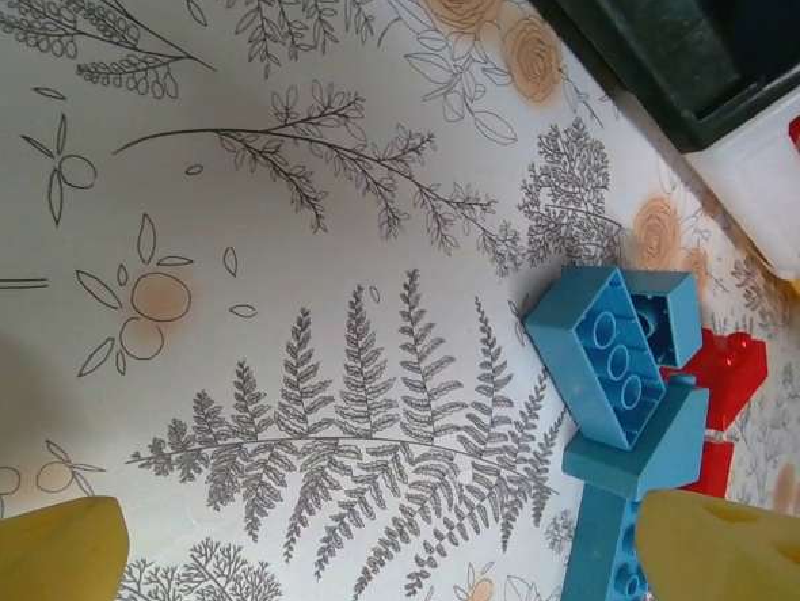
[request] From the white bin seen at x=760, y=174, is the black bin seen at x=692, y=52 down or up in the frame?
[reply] up
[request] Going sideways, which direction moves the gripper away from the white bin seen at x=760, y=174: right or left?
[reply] left
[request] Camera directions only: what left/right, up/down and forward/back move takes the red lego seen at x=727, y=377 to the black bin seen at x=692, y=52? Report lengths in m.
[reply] left 0.055 metres, up 0.107 metres, back 0.064 metres
